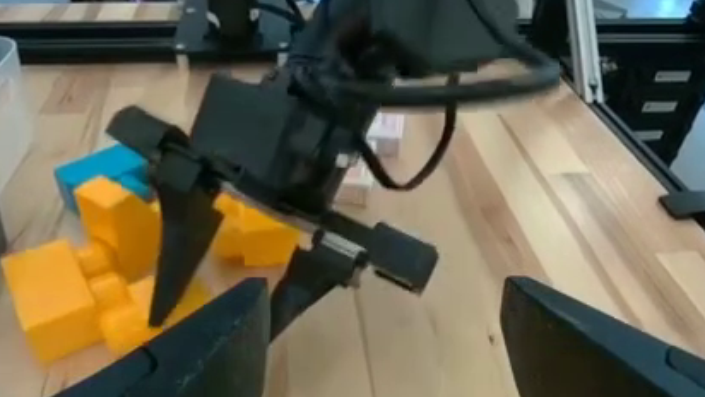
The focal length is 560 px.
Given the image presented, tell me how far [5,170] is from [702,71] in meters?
0.770

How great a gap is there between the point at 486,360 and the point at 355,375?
0.254 ft

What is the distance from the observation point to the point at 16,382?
0.961 feet

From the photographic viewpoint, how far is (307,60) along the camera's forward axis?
277 millimetres

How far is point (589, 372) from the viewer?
0.250 ft

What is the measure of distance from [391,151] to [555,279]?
0.572 feet

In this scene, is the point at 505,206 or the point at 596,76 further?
the point at 596,76

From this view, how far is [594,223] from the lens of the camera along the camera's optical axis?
0.422m

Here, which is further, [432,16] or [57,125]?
[57,125]

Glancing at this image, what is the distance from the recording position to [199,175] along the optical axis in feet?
0.911

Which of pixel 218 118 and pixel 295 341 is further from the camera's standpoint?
pixel 295 341

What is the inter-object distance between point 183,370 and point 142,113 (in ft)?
0.806

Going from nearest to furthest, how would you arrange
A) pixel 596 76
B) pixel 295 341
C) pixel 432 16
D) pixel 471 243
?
pixel 432 16 < pixel 295 341 < pixel 471 243 < pixel 596 76

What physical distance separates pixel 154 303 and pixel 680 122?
0.714 meters

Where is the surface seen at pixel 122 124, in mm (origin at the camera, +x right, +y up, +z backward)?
(-118, 38, -283)

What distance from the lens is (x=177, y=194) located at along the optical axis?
0.275 m

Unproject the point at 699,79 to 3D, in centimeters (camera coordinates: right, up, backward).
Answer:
(43.7, 15.0, -70.3)

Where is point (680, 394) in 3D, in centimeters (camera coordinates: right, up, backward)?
(3.7, -2.2, -6.2)

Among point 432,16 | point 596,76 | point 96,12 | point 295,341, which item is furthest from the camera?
point 96,12

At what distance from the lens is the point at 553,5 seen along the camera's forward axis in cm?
62.7

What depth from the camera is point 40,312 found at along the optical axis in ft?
0.963

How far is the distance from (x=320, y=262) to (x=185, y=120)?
304 millimetres

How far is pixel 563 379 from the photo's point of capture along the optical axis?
8.3cm
